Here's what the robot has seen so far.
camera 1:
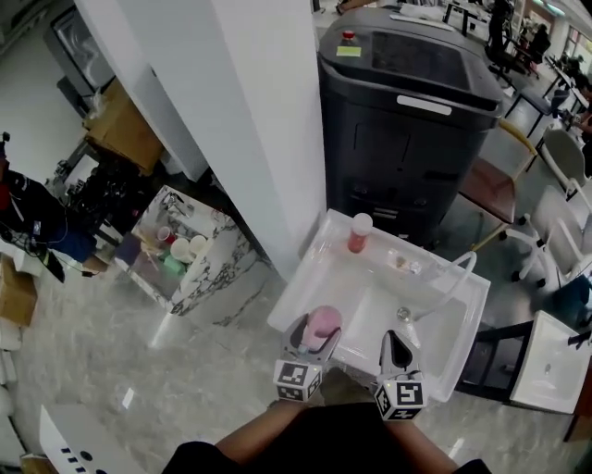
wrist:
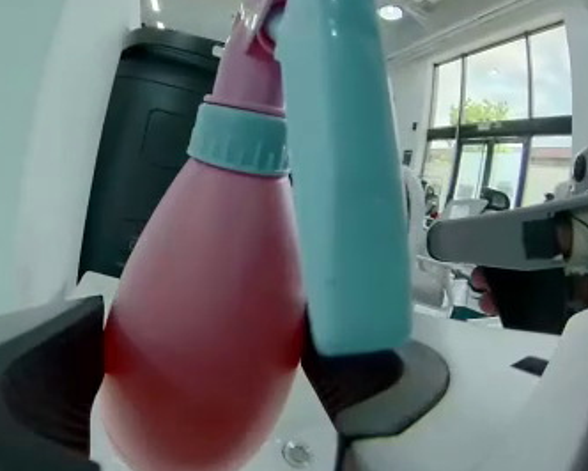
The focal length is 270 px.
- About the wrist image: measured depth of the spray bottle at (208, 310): 8.0 cm.
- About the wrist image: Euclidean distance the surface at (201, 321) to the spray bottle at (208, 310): 0.4 cm.
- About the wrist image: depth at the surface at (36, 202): 23.7 cm.
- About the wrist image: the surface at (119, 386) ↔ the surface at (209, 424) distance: 3.7 cm.
